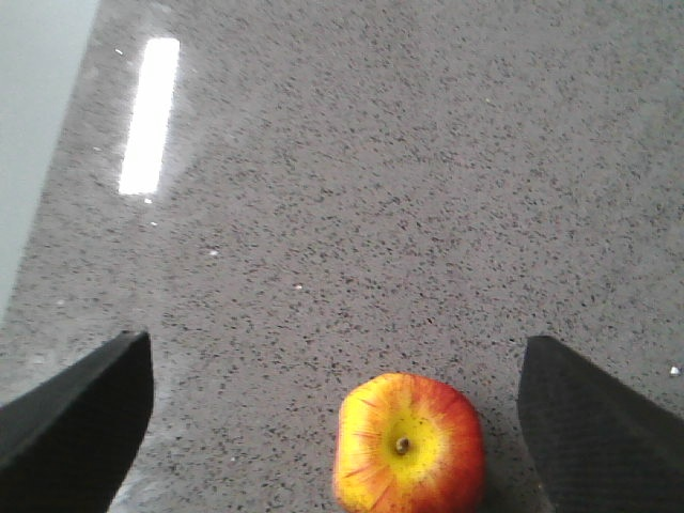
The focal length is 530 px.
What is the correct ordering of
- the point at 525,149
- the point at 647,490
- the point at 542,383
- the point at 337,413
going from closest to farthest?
the point at 647,490
the point at 542,383
the point at 337,413
the point at 525,149

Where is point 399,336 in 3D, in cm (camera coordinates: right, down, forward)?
(3.4, 5.6, 30.6)

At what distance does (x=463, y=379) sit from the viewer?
292mm

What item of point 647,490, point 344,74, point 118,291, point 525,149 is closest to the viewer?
point 647,490

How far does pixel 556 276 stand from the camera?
0.32 metres

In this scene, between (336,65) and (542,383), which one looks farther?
(336,65)

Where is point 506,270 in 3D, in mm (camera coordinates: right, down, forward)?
(102, 19, 326)

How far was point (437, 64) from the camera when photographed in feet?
1.38

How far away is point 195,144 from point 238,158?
37mm

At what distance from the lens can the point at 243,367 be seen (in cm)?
30.2

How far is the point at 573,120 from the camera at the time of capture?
38.5cm

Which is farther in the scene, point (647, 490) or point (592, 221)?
point (592, 221)

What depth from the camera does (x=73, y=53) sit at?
1.441ft

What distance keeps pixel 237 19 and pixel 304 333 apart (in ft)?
0.97

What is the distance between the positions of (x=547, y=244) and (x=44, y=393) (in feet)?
1.00

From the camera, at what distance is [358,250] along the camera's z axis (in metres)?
0.34

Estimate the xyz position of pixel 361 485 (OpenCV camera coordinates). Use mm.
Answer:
(8, 98, 212)

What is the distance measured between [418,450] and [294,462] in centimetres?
8.3

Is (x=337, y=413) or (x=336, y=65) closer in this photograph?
(x=337, y=413)

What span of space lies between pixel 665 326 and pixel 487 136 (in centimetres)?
16.6

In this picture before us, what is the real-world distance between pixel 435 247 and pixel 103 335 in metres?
0.21

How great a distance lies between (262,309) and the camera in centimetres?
31.9

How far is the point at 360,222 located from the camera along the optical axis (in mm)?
347
